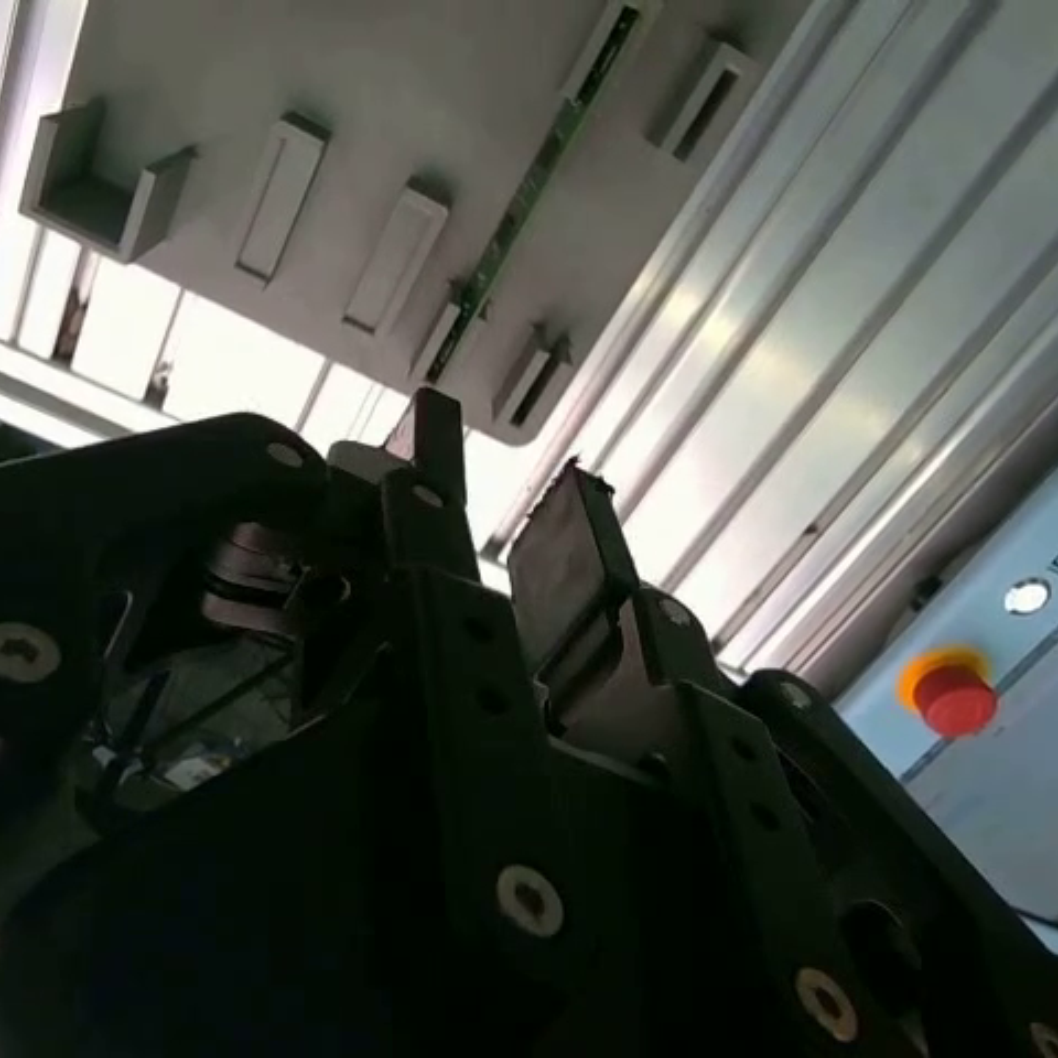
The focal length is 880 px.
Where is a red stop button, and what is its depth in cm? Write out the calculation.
Pixel: (957, 704)
Edges: (925, 672), (981, 728)
Apparent size = √((981 - 925)² + (728 - 672)²) = 79 px
Actual size ≈ 3.0 cm
Depth = focal length × actual size / apparent size = 880 × 3.0 / 79 = 33.4 cm
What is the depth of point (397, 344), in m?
0.336
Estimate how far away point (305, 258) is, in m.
0.321
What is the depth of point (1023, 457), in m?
0.357
